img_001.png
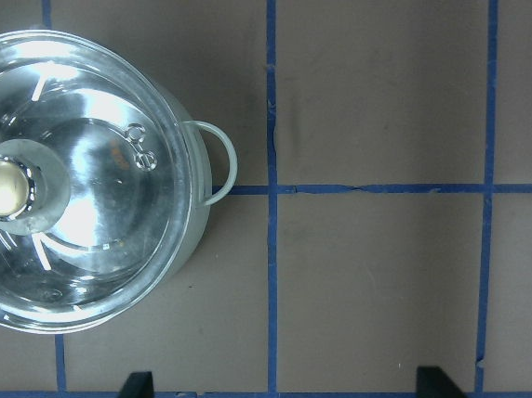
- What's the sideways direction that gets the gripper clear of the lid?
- right
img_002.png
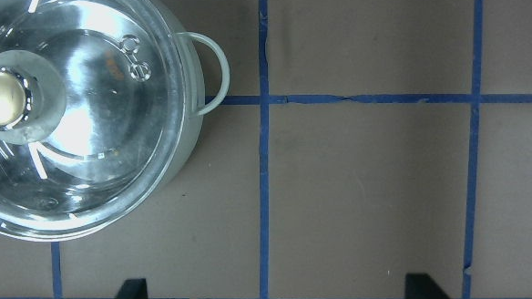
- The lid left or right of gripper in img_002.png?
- left
